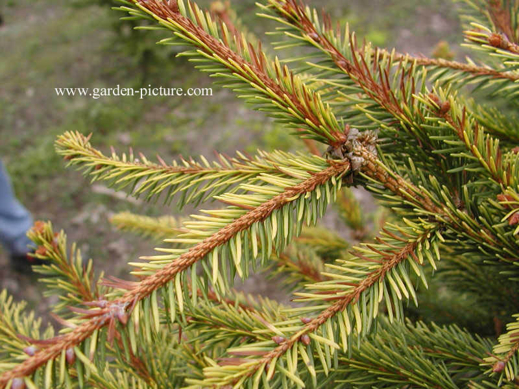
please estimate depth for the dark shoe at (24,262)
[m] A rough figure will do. About 3.74 m.
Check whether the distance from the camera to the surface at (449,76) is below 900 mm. Nope.
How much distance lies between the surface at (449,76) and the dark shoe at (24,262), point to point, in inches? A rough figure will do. About 111 in.
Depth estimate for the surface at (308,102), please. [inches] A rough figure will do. About 68 in.
